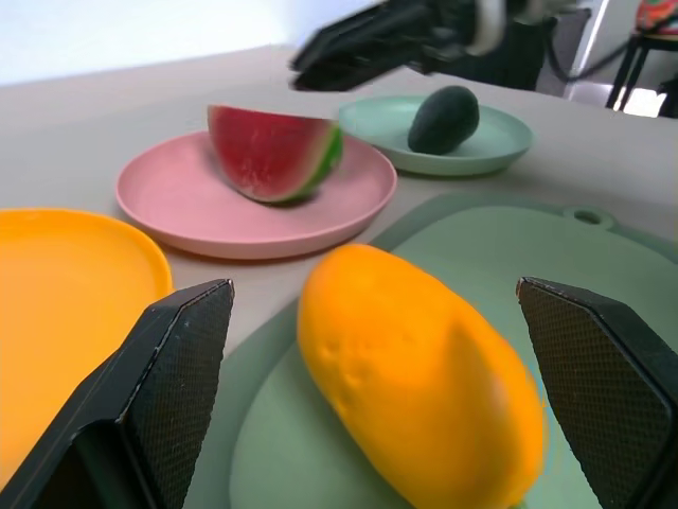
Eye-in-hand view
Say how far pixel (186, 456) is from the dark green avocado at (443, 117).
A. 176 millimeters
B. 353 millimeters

B

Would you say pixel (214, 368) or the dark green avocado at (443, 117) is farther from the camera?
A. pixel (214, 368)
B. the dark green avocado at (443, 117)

B

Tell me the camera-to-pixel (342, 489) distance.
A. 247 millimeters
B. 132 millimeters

B

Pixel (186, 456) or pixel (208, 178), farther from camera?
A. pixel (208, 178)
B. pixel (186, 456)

A

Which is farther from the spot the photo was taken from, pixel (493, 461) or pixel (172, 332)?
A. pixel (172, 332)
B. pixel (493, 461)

B

